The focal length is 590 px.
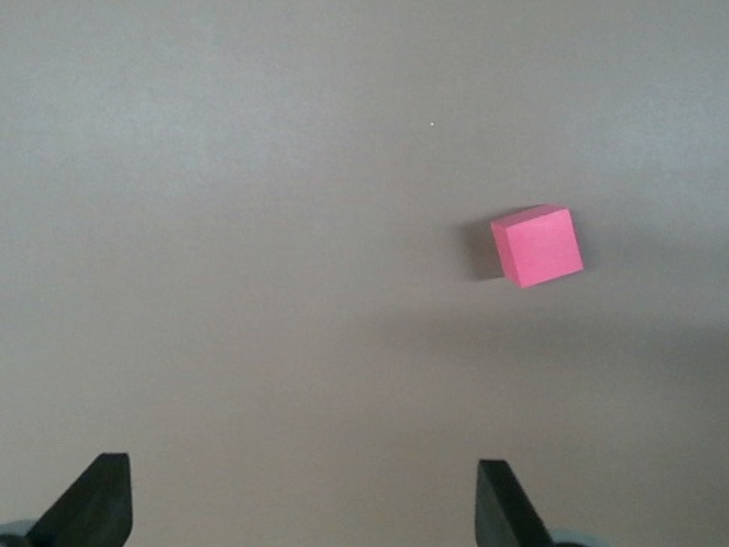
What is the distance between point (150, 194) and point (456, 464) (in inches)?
17.04

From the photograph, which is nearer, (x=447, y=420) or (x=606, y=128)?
(x=606, y=128)

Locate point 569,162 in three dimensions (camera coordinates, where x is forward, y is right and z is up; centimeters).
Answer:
(58.7, 20.2, 10.9)

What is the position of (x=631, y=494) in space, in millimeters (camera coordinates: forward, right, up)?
(652, 292, -242)

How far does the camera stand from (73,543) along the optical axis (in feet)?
0.39

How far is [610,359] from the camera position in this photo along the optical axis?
624 millimetres

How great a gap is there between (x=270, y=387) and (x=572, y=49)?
0.46 metres

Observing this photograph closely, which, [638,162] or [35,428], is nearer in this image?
[638,162]

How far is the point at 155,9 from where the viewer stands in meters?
0.56

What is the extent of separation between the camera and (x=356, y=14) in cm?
56.0

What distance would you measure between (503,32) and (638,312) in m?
0.31

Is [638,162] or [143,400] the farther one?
[143,400]

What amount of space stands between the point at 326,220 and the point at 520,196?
0.642 feet

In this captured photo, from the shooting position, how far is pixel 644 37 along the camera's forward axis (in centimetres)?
56.6

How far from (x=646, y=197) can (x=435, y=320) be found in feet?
0.80

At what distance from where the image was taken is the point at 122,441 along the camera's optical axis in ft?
2.09

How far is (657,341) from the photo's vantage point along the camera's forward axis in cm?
62.1

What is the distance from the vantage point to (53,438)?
2.088ft

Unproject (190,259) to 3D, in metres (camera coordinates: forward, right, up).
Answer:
(0.601, -0.181, 0.014)

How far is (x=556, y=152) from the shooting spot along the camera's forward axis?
0.58 meters

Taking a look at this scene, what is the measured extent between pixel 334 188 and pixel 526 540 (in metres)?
0.50
